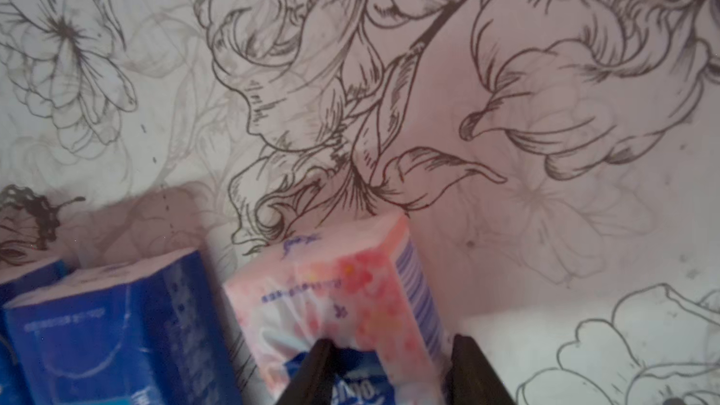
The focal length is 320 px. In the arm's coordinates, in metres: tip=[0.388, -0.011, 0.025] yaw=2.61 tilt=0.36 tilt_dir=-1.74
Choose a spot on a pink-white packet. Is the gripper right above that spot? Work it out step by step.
Pink-white packet: at (354, 284)
Spot straight below the gripper: (396, 357)
Error right in the picture ≈ -0.009 m
Error up in the picture ≈ 0.026 m
Picture right, in the arm's axes = (cos(yaw), sin(yaw)) = (cos(2.61), sin(2.61)) = (-0.862, 0.507)
Picture up, in the arm's axes = (-sin(yaw), cos(yaw)) = (-0.507, -0.862)
Move = error right × picture right + error up × picture up = -0.009 × (-0.862, 0.507) + 0.026 × (-0.507, -0.862) = (-0.005, -0.027) m
New position = tip + move = (0.388, -0.011) + (-0.005, -0.027) = (0.383, -0.038) m
Distance to move = √((-0.005)² + (-0.027)²) = 0.027 m
Lined up (within 0.02 m)? 0.027 ≥ 0.02, so no
